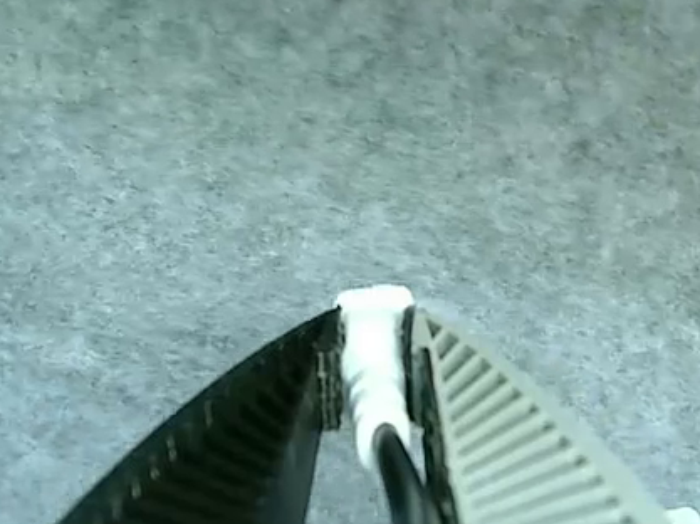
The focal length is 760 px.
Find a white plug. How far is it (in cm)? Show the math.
Position in the image: (370, 311)
Edge pixels: (343, 380), (404, 375)
Apparent size = sqrt((404 - 343)^2 + (380 - 375)^2) = 61 px
Physical size: about 1.0 cm
Depth = focal length * physical size / apparent size = 760 * 1.0 / 61 = 12.5 cm
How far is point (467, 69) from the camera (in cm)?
17.2
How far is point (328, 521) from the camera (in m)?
0.195
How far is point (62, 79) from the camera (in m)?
0.171
